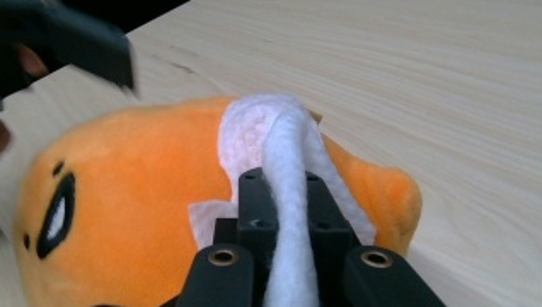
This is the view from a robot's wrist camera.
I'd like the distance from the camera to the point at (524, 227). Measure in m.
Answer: 0.181 m
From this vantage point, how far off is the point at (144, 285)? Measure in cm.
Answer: 9.0 cm
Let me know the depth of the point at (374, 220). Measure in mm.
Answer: 118 mm
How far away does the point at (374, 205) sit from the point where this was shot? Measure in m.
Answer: 0.118 m
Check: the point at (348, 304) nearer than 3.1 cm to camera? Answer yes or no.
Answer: No
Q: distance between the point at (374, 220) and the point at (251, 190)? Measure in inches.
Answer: 1.8 in
